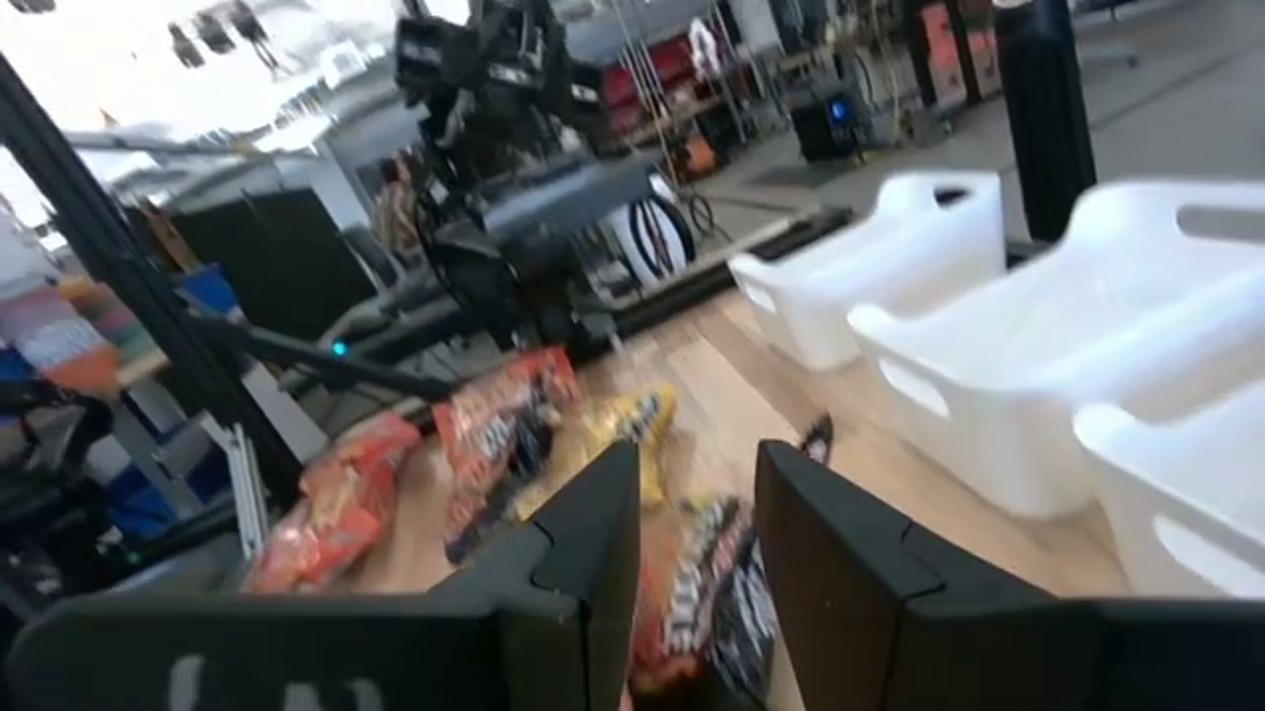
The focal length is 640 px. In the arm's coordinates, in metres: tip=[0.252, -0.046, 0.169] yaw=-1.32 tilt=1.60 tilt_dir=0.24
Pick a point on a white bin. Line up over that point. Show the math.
White bin: at (924, 247)
Where the gripper would land: below the picture
Offset right in the picture: about 0.176 m
Offset up in the picture: about 0.385 m
Picture right, in the arm's axes = (cos(yaw), sin(yaw)) = (cos(-1.32), sin(-1.32)) = (0.248, -0.969)
Picture up, in the arm's axes = (-sin(yaw), cos(yaw)) = (0.969, 0.248)
Move = offset right * picture right + offset up * picture up = 0.176 * (0.248, -0.969) + 0.385 * (0.969, 0.248) = (0.417, -0.075) m
New position = tip + move = (0.252, -0.046) + (0.417, -0.075) = (0.669, -0.121) m
Distance to move = sqrt(0.417^2 + (-0.075)^2) = 0.424 m
Lined up to begin with (within 0.02 m)? 0.424 >= 0.02, so no
